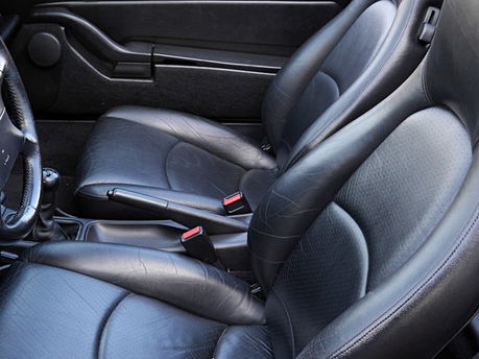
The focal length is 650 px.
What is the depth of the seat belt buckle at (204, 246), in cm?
137.5
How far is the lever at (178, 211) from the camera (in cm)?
144.6
